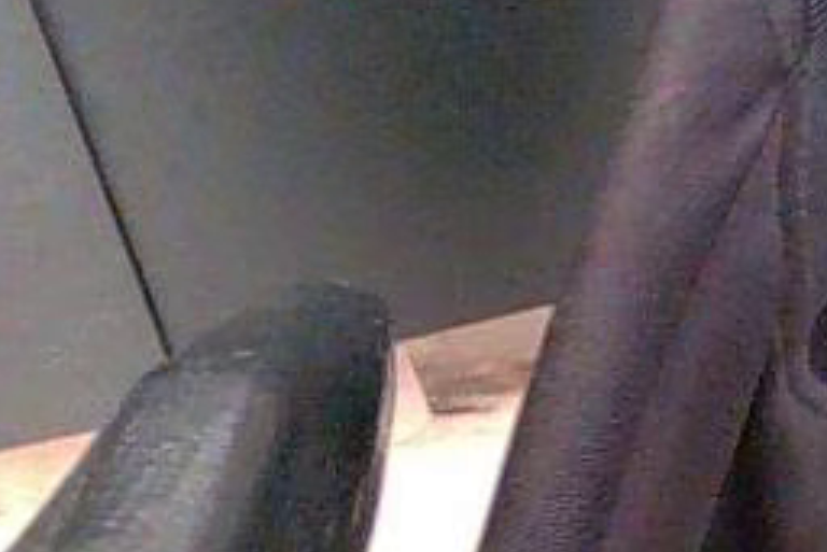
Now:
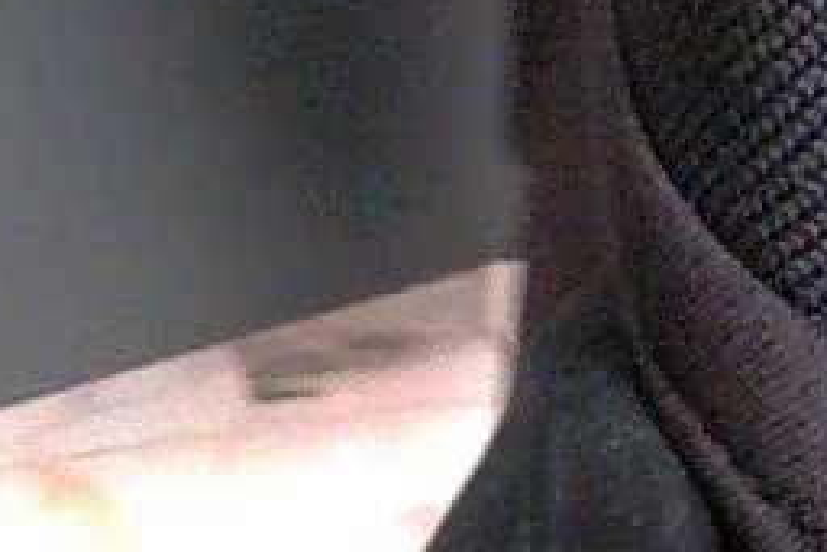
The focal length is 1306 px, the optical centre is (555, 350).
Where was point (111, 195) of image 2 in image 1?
[322, 200]
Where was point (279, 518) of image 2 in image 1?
[455, 518]
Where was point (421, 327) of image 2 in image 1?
hidden
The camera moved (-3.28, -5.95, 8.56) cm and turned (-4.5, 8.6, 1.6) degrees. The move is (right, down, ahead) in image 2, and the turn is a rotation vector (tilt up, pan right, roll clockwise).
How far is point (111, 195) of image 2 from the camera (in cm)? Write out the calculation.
Match in image 1: (322, 200)
Lens distortion: small
Without the rotation = (322, 200) rotated by (4.5, -8.6, -1.6) degrees = (102, 96)
Shift in y = 96 - 195 = -99 px
Pixels from centre = 96 - 350 = -254 px
Depth = (focal length * move down - pixels from centre * move ahead) / shift = (1306 * (-5.95) - (-254) * 8.56) / (-99) = (-7770.7 - (-2174.24)) / (-99) = -5596.46 / (-99) = 56.5 cm
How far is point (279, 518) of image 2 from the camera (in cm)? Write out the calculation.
Match in image 1: (455, 518)
Lens distortion: small
Without the rotation = (455, 518) rotated by (4.5, -8.6, -1.6) degrees = (259, 423)
Shift in y = 423 - 518 = -95 px
Pixels from centre = 423 - 350 = 73 px
Depth = (focal length * move down - pixels from centre * move ahead) / shift = (1306 * (-5.95) - 73 * 8.56) / (-95) = (-7770.7 - 624.88) / (-95) = -8395.58 / (-95) = 88.4 cm
